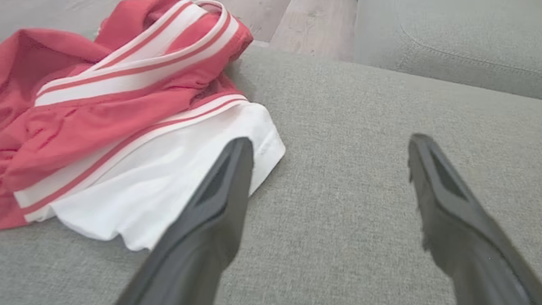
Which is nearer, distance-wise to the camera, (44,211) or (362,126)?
(44,211)

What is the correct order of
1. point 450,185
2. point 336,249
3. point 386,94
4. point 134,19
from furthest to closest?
point 386,94 → point 134,19 → point 336,249 → point 450,185

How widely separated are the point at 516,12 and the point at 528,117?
17.37 inches

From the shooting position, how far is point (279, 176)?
0.864 feet

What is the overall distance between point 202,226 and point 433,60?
0.594 meters

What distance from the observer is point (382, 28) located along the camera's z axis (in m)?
0.701

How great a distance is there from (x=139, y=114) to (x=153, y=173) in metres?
0.039

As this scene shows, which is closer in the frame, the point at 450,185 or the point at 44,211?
the point at 450,185

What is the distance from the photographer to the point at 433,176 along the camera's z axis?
0.276 feet

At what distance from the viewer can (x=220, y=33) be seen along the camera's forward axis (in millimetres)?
290

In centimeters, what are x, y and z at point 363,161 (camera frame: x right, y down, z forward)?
(6.6, 0.6, 28.1)

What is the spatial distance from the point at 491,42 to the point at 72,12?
3.956ft

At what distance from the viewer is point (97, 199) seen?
0.229m

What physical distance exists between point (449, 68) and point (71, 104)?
0.526 m

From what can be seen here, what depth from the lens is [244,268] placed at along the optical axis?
0.213m

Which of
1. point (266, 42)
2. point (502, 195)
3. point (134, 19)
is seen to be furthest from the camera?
point (266, 42)

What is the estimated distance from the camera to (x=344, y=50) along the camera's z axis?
1.312 m

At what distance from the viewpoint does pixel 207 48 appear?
289 millimetres

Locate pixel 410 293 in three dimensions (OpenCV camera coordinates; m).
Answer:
(0.072, 0.073, 0.205)

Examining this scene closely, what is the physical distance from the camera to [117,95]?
0.252 metres

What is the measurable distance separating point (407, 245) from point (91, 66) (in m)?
0.224

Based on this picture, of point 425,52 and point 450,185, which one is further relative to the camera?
point 425,52

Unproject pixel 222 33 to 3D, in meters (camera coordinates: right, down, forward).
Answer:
(-0.035, -0.087, 0.292)
